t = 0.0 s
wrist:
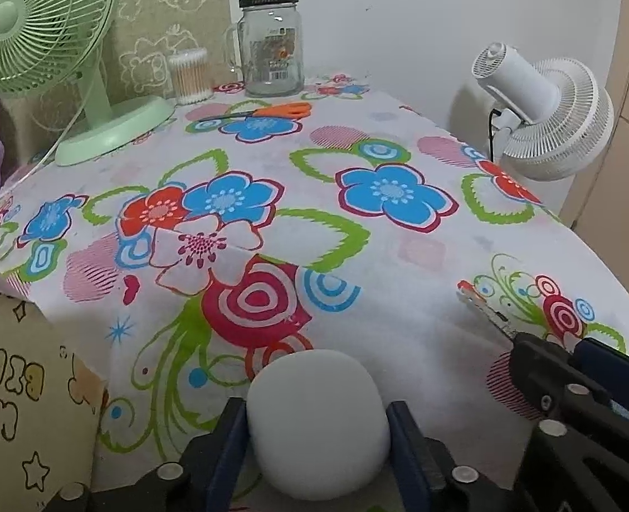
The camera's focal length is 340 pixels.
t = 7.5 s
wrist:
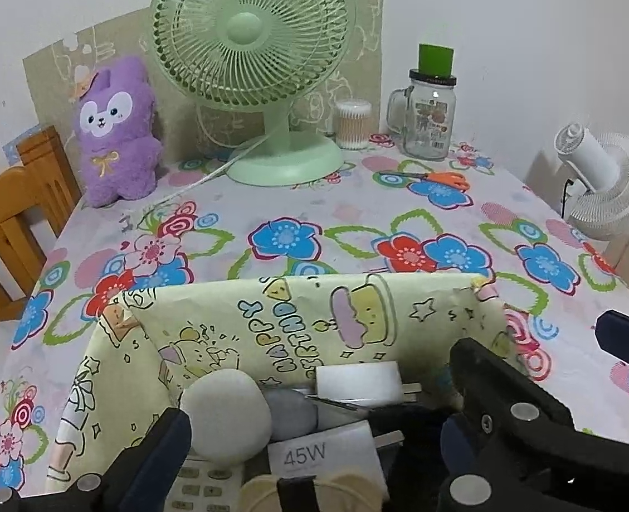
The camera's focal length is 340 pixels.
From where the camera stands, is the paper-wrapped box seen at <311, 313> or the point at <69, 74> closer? the paper-wrapped box seen at <311, 313>
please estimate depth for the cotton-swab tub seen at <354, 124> about 520mm
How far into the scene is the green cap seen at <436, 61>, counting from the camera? about 421mm
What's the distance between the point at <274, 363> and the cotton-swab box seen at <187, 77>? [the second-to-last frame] about 440mm
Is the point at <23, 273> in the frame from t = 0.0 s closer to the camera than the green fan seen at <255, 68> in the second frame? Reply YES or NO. YES
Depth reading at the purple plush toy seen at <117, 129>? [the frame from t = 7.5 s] about 401mm
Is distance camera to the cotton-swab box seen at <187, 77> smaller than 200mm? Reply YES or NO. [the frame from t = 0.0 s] NO
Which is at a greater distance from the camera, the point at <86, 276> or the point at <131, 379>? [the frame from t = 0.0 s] the point at <86, 276>
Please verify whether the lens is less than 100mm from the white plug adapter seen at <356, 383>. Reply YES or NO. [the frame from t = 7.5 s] NO
